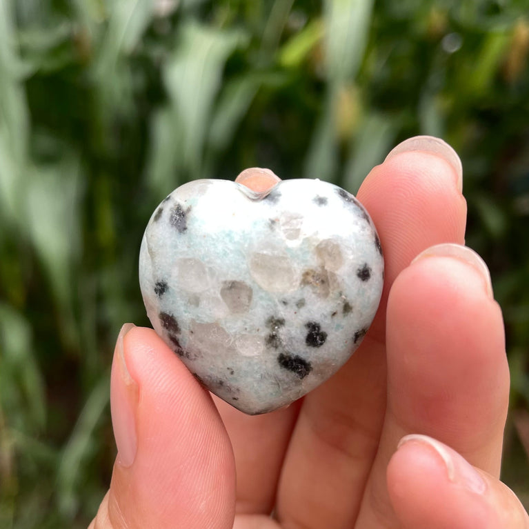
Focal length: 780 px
what depth is the white speckled stone at pixel 261,285 at
In mm, please.
=> 96 millimetres
check: width of the white speckled stone at pixel 261,285 < 58 millimetres?
=> yes
